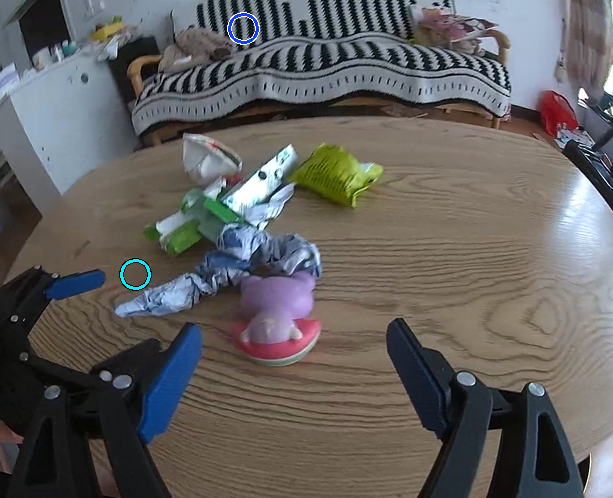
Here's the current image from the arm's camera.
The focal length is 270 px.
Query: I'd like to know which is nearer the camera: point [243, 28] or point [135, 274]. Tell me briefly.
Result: That would be point [135, 274].
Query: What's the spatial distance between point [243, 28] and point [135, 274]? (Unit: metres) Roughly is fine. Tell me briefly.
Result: They're about 1.48 m apart.
